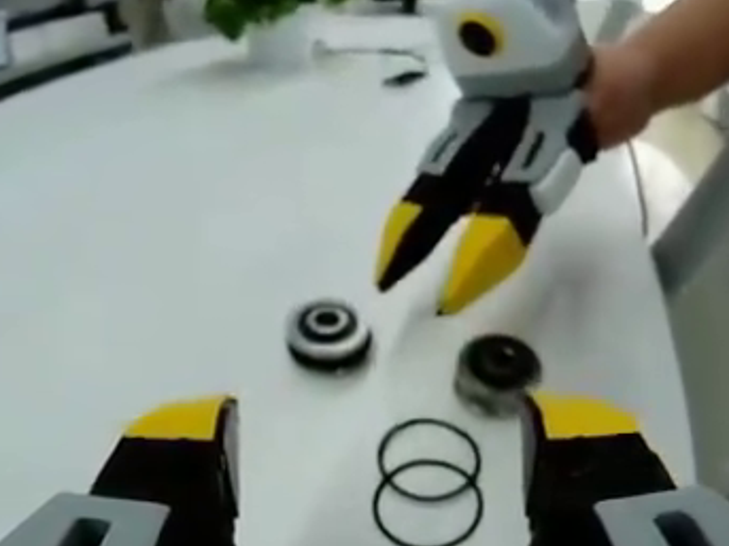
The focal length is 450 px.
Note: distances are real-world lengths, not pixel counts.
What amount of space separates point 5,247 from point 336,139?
362 mm

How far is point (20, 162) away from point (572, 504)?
0.634 metres

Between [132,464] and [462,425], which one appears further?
[462,425]

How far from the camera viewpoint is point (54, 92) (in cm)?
75.0

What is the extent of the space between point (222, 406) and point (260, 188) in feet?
1.008

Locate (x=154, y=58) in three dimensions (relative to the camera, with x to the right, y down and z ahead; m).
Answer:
(-0.557, -0.534, 0.984)

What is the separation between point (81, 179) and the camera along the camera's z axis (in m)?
0.401

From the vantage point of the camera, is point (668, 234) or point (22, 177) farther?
point (22, 177)

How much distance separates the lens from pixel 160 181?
1.306ft

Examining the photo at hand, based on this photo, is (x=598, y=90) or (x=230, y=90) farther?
(x=230, y=90)

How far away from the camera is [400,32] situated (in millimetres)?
1209

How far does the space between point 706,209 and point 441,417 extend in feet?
0.836

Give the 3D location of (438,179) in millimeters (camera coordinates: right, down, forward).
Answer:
(40, -50, 237)

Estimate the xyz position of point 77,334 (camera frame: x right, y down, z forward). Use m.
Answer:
(-0.172, 0.045, 0.233)

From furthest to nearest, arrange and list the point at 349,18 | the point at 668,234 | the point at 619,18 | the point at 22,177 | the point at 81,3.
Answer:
the point at 81,3, the point at 349,18, the point at 619,18, the point at 22,177, the point at 668,234

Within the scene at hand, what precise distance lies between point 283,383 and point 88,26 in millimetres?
2718

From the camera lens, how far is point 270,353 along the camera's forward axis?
0.768ft

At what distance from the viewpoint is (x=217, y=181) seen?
1.296 feet

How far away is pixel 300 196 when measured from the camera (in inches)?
14.65

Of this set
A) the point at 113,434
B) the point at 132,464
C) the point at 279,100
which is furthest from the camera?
the point at 279,100

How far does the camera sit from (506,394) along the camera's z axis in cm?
19.1

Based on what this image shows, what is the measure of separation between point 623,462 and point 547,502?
17 millimetres

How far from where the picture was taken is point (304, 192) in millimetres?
381
